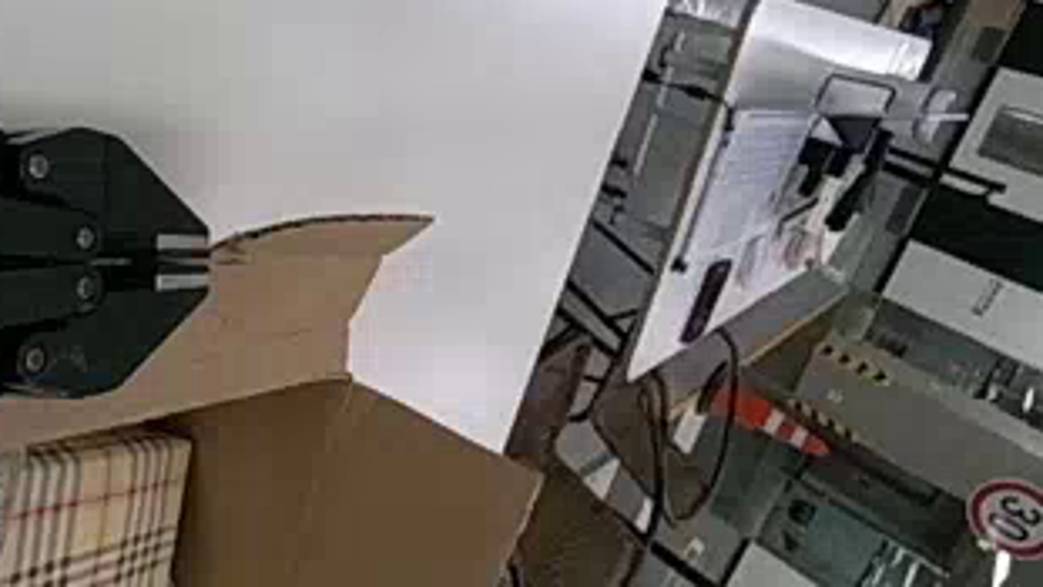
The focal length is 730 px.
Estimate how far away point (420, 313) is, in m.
0.443
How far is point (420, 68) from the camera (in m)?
0.348
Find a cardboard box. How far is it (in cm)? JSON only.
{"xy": [353, 511], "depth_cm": 25.5}
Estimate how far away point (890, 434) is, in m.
7.328
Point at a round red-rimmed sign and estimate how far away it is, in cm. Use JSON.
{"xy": [1014, 511], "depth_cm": 397.1}
